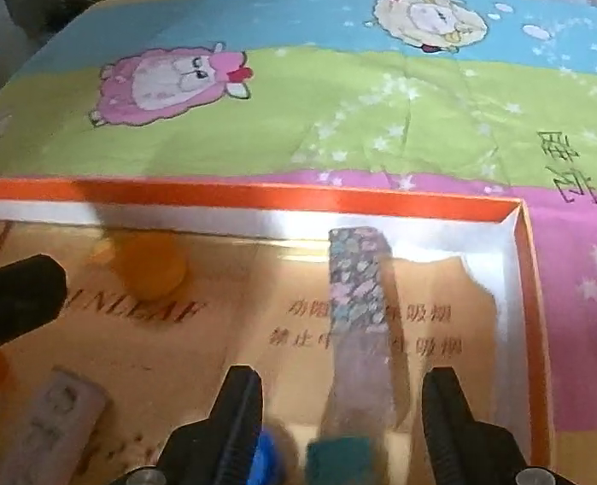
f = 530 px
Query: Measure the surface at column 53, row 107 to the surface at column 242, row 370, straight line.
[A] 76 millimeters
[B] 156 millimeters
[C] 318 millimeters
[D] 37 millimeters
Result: C
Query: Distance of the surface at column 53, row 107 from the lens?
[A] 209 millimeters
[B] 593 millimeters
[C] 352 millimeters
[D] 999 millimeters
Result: C
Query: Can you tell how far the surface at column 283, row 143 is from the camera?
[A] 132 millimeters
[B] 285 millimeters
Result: B
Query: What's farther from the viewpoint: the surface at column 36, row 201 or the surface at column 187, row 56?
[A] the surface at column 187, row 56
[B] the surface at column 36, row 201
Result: A
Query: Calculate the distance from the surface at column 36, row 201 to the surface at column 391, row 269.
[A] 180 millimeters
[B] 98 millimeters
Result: A
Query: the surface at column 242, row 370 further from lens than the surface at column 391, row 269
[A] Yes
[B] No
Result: B
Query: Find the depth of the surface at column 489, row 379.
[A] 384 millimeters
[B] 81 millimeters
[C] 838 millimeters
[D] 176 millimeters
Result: D
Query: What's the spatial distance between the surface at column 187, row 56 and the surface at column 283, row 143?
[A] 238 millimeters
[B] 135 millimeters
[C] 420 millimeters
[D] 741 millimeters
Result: B
